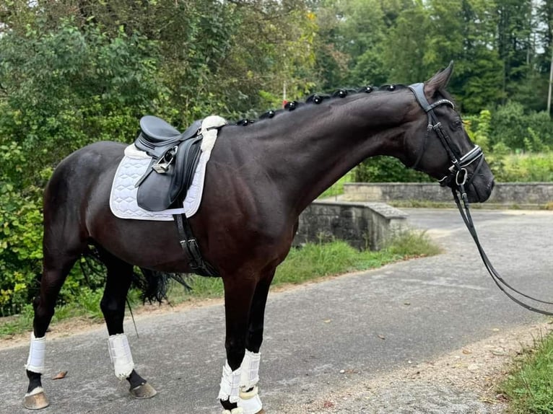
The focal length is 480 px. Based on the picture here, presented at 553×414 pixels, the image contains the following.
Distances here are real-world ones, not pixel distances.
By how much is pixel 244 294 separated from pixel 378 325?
2568 mm

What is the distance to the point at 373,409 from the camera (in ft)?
10.4

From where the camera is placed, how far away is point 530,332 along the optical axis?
15.0ft

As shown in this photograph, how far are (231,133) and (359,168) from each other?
56.5 ft

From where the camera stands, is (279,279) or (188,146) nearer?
(188,146)

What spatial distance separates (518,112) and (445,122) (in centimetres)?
4263

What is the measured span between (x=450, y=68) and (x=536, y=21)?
5652 cm

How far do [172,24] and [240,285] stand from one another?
5955 millimetres

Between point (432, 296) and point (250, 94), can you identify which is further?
point (250, 94)

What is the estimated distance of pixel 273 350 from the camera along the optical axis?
433 cm

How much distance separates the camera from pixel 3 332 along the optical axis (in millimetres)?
5047

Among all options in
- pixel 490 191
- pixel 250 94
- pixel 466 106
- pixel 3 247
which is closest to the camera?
pixel 490 191

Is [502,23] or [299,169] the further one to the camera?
[502,23]

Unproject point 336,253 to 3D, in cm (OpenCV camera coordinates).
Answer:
(103, 81, 836)

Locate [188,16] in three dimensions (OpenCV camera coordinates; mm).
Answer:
(-1355, -2950, 7449)

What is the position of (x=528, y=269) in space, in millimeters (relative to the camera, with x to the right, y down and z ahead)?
(3869, 958, 7395)

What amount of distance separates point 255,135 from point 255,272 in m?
0.84

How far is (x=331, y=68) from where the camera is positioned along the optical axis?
47.6 metres

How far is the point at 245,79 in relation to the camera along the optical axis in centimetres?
928

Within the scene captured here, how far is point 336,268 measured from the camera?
774 centimetres

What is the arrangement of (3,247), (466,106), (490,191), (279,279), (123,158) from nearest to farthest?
1. (490,191)
2. (123,158)
3. (3,247)
4. (279,279)
5. (466,106)

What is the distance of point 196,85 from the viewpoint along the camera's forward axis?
7758mm

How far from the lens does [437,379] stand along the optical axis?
11.8ft
